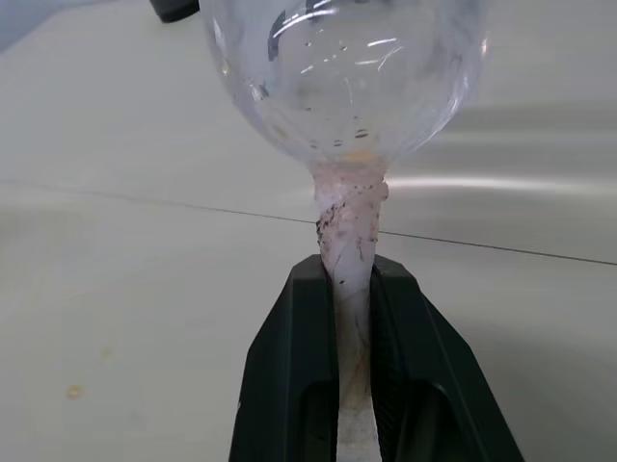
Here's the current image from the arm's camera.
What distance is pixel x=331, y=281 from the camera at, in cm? That's 7.7 centimeters.
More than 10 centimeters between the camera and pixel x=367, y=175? No
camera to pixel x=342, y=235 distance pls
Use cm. Roughly 7.8 centimeters from the viewpoint.
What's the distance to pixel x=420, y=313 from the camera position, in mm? 68 millimeters.
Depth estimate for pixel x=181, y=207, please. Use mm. It's 228 millimeters away.
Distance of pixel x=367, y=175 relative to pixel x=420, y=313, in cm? About 3.1 centimeters, straight-line.
